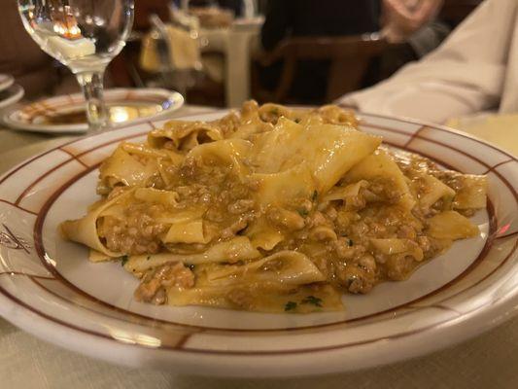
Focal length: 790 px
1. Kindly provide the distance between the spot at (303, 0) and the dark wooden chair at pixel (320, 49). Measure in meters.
Taking depth into account, the spot at (303, 0) and the dark wooden chair at pixel (320, 49) are 0.37 m apart.
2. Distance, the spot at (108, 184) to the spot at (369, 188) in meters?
The vector from the spot at (108, 184) to the spot at (369, 188) has a length of 0.35 m.
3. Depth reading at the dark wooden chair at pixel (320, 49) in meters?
From where the picture was taken, the dark wooden chair at pixel (320, 49) is about 2.35 m away.
